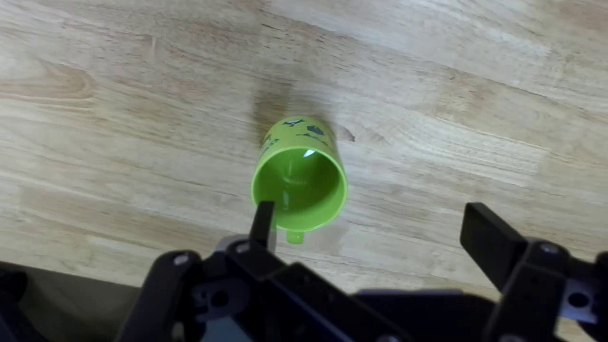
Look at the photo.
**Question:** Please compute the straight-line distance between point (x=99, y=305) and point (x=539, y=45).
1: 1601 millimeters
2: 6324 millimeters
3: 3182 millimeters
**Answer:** 1: 1601 millimeters

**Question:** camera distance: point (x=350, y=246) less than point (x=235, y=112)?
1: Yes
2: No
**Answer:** 2: No

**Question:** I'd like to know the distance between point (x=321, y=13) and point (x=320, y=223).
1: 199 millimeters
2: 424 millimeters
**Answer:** 1: 199 millimeters

